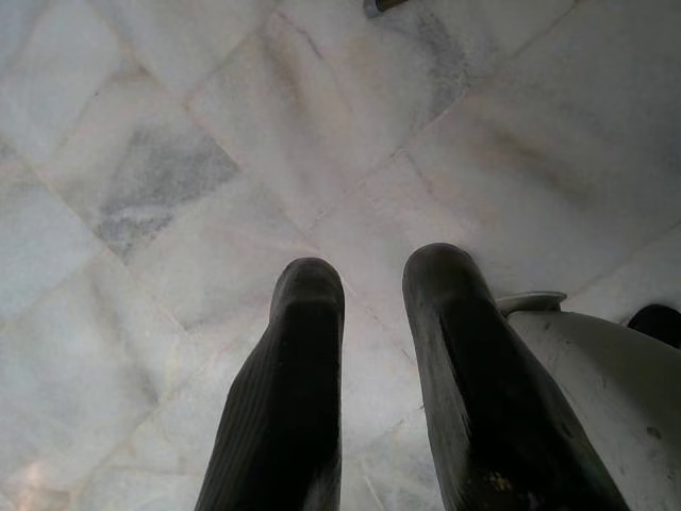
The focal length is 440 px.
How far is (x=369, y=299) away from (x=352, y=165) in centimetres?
20.2

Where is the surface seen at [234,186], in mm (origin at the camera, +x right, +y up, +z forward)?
(-166, 103, 675)

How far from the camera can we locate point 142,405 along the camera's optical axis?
28.51 inches

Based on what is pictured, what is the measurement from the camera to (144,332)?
0.714m

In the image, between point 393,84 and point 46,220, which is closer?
point 393,84

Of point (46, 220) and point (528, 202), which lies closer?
point (528, 202)

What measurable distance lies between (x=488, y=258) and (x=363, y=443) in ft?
1.122

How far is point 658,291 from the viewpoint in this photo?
60.7cm

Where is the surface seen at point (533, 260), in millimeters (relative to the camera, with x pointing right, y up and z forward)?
(275, -10, 625)

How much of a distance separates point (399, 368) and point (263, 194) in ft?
1.104

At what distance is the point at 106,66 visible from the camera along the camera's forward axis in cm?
69.1

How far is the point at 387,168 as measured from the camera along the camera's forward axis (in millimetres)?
643

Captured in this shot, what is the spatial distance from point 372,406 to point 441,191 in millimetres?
341

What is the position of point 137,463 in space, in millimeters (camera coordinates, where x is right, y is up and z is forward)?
(-345, -355, 734)

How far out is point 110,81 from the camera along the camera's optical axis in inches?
27.26

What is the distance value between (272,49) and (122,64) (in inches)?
9.62

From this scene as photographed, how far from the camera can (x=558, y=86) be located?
608 millimetres

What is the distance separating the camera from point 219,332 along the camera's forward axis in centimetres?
69.5

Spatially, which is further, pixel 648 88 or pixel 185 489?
pixel 185 489

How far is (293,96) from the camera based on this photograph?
0.654m

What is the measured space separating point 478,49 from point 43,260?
766mm
